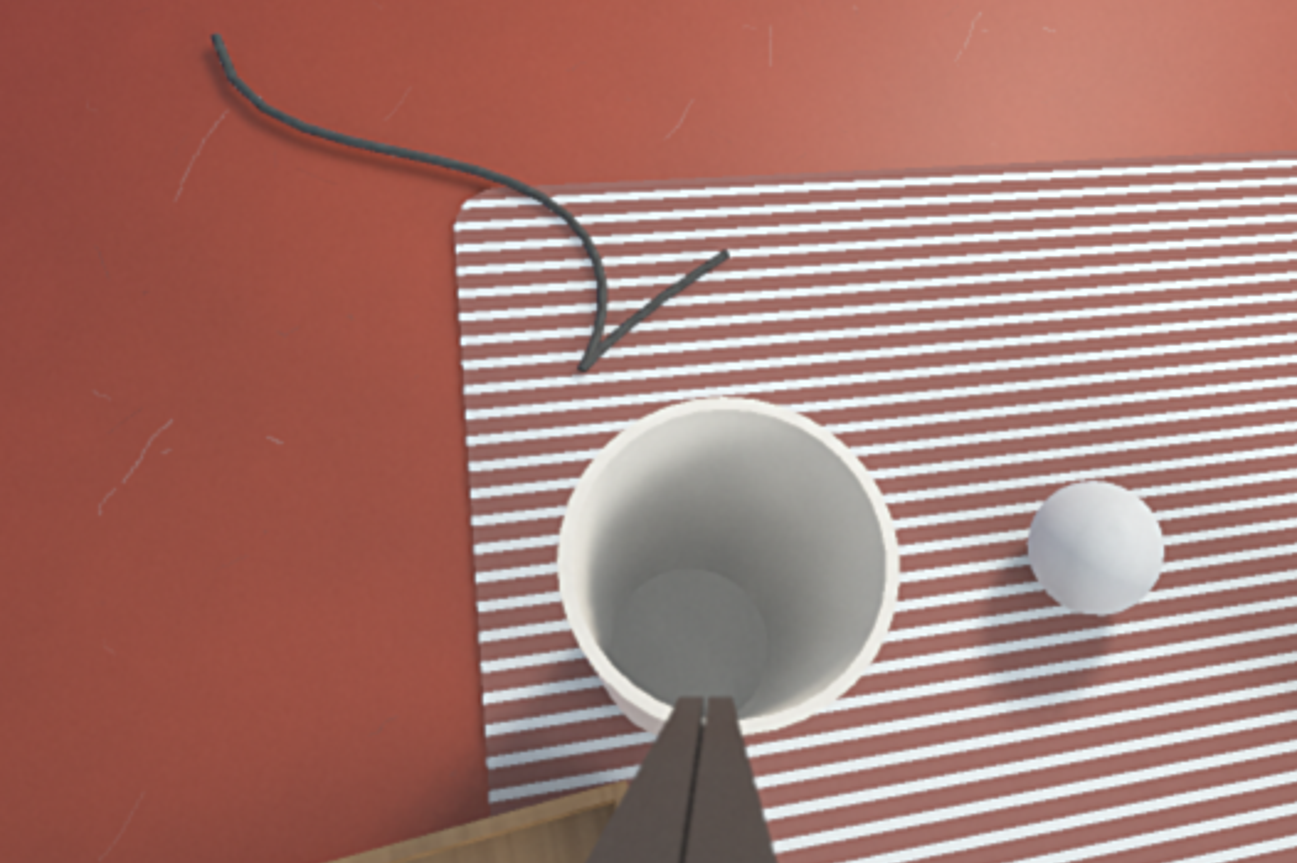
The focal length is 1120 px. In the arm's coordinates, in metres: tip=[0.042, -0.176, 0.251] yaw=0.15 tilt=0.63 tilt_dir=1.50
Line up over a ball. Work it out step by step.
Ball: at (1096, 548)
Where the gripper would land if lowered vertically: (641, 807)
Offset right in the image ≈ 0.132 m
Offset up in the image ≈ 0.072 m
Image right, in the arm's axes = (cos(yaw), sin(yaw)) = (cos(0.15), sin(0.15)) = (0.989, 0.149)
Image up, in the arm's axes = (-sin(yaw), cos(yaw)) = (-0.149, 0.989)
Move = offset right × image right + offset up × image up = 0.132 × (0.989, 0.149) + 0.072 × (-0.149, 0.989) = (0.120, 0.091) m
Goal = tip + move = (0.042, -0.176) + (0.120, 0.091) = (0.162, -0.085) m
Length of the move = √(0.120² + 0.091²) = 0.151 m
Lined up before moving (within 0.02 m)? 0.151 ≥ 0.02, so no
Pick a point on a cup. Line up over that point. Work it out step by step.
Cup: at (728, 563)
Where the gripper would land if lowered vertically: (641, 807)
Offset right in the image ≈ 0.022 m
Offset up in the image ≈ 0.070 m
Image right, in the arm's axes = (cos(yaw), sin(yaw)) = (cos(0.15), sin(0.15)) = (0.989, 0.149)
Image up, in the arm's axes = (-sin(yaw), cos(yaw)) = (-0.149, 0.989)
Move = offset right × image right + offset up × image up = 0.022 × (0.989, 0.149) + 0.070 × (-0.149, 0.989) = (0.011, 0.073) m
Goal = tip + move = (0.042, -0.176) + (0.011, 0.073) = (0.053, -0.103) m
Length of the move = √(0.011² + 0.073²) = 0.074 m
Lined up before moving (within 0.02 m)? 0.074 ≥ 0.02, so no
